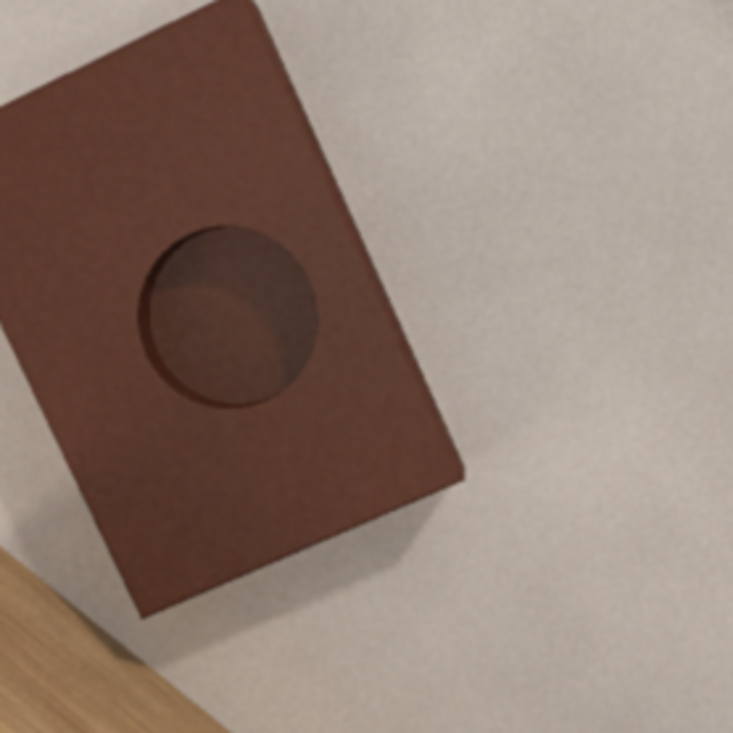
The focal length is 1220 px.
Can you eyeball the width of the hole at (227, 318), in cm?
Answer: 2.3
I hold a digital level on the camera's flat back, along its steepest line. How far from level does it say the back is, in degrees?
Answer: 7
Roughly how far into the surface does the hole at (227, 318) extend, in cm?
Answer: 0.6
